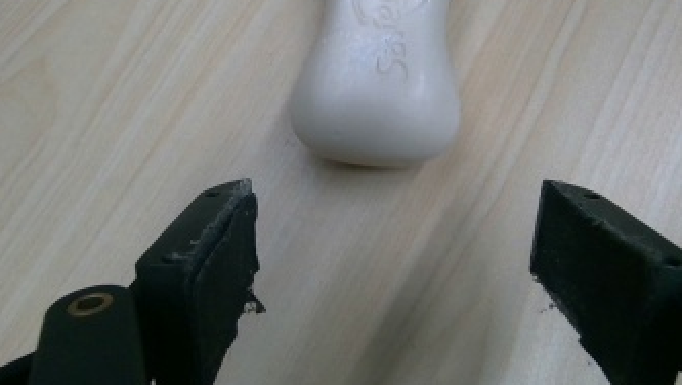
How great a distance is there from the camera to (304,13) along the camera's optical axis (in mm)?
167

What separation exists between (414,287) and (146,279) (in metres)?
0.089

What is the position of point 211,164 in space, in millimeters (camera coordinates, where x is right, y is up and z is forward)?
(-45, 10, 156)

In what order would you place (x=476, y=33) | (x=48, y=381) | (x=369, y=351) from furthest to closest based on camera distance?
1. (x=476, y=33)
2. (x=369, y=351)
3. (x=48, y=381)

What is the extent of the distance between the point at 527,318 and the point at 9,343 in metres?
0.165

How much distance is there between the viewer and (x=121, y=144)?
161 mm

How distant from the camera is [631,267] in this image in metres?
0.069

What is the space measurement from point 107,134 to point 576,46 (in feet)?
0.561

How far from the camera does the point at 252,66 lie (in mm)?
164

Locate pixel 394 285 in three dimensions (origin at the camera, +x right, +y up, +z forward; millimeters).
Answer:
(17, -29, 139)

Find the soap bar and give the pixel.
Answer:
[384,50]

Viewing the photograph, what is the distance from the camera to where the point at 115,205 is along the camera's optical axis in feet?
0.510

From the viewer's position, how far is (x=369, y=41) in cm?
12.6

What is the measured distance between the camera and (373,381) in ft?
0.438

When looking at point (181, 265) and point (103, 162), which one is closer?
point (181, 265)

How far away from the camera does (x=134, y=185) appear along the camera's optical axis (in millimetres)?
157

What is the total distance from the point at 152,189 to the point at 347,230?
0.069m

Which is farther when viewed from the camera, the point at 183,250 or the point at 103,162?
the point at 103,162
